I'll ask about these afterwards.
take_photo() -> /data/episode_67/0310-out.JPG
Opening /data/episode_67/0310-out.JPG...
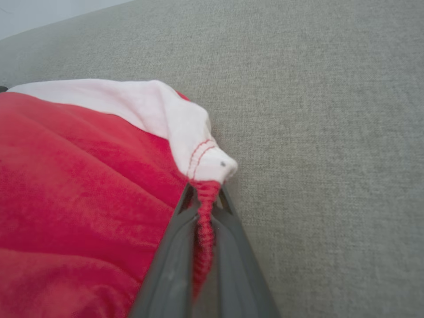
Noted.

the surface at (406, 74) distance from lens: 12.1 centimetres
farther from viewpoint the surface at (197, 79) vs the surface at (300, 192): the surface at (197, 79)
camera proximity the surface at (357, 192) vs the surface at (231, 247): the surface at (231, 247)
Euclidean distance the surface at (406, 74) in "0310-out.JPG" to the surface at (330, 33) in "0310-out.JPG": 5.6 centimetres
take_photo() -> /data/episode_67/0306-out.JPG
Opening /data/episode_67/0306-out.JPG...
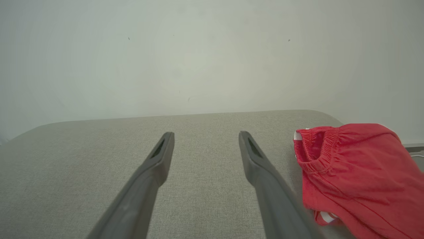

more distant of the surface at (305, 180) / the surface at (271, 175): the surface at (305, 180)
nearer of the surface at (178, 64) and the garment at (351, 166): the garment at (351, 166)
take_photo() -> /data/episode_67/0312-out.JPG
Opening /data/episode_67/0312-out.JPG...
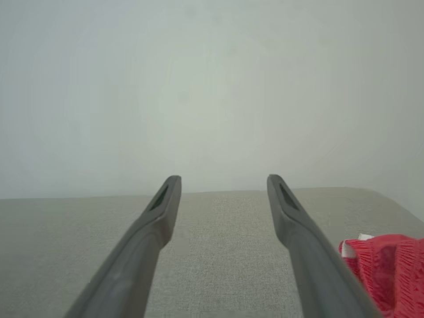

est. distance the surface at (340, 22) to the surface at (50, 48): 66.2 centimetres
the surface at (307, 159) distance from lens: 57.3 centimetres
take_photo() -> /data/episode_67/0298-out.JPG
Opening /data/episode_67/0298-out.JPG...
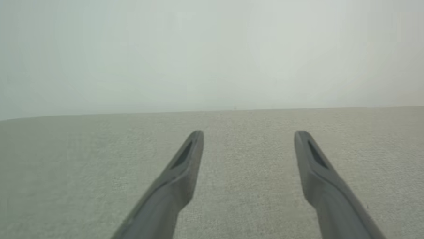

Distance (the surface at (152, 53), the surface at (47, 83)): 22.1 centimetres
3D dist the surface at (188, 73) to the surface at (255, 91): 17.0 centimetres
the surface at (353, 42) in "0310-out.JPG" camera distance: 14.3 centimetres
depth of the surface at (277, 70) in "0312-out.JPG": 51.2 centimetres
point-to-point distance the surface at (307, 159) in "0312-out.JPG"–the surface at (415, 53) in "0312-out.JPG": 34.5 centimetres
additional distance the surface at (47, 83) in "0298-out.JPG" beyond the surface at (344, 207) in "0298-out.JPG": 45.0 centimetres
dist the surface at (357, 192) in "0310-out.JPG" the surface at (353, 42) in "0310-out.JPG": 10.6 centimetres
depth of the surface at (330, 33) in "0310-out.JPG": 15.1 centimetres
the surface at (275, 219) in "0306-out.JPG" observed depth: 6.1 centimetres
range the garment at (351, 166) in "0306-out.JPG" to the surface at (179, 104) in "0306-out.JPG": 59.0 centimetres
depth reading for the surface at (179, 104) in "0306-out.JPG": 67.6 centimetres
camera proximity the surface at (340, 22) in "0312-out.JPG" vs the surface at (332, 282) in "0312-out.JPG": the surface at (332, 282) in "0312-out.JPG"
